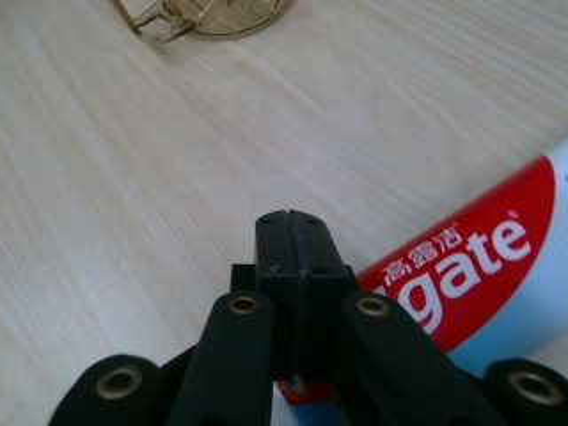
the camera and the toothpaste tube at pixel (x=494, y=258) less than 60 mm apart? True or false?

false

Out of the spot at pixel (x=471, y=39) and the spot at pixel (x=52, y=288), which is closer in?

spot at pixel (x=52, y=288)

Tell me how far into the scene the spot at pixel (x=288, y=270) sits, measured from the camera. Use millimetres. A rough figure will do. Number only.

78

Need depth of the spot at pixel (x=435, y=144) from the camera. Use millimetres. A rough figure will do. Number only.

158

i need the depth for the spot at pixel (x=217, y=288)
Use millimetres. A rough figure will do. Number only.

137

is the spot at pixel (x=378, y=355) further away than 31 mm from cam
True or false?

true

